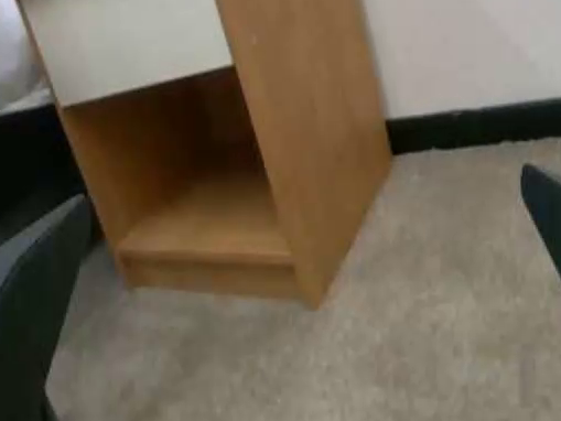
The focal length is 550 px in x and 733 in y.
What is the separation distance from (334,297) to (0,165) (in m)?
0.56

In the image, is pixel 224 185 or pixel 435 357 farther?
pixel 224 185

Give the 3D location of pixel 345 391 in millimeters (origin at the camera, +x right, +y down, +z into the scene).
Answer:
(71, 149, 625)

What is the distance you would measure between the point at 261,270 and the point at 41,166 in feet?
1.44

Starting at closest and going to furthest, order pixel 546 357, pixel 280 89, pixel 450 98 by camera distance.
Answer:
pixel 546 357, pixel 280 89, pixel 450 98

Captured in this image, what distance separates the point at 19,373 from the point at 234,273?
72.9 centimetres

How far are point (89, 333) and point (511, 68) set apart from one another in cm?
73.9

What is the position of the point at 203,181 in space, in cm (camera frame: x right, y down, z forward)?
(-14.5, -4.2, 101.4)

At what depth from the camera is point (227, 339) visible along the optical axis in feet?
2.52

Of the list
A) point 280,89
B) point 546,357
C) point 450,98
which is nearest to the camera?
point 546,357

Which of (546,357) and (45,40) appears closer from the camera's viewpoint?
(546,357)

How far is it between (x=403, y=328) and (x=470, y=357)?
85 millimetres

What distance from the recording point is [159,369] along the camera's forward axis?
0.78 m

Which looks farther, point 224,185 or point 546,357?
point 224,185

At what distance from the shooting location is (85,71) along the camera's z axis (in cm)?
77.8

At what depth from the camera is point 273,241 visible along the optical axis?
0.77 m

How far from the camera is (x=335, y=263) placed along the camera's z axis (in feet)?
2.58

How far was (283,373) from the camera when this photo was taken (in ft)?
2.24

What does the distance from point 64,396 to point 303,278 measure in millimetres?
384

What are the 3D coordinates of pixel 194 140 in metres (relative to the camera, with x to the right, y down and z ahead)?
(-0.174, -0.106, 1.084)

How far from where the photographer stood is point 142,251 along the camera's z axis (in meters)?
0.91

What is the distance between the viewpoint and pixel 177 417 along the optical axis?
0.70m

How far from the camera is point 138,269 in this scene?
3.111 feet
